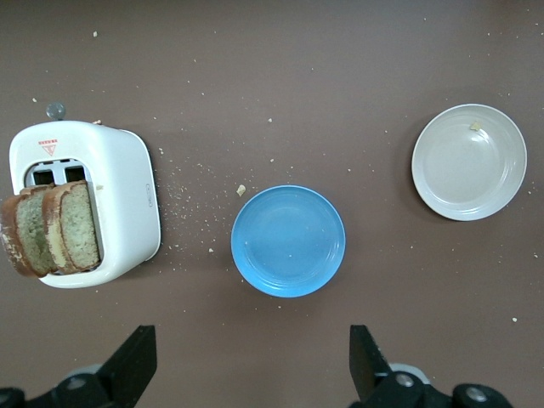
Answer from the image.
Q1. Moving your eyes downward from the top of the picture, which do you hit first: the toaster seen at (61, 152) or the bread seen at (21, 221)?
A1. the toaster

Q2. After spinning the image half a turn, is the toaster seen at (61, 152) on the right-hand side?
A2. yes

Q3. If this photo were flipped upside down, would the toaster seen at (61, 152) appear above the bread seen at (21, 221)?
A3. no

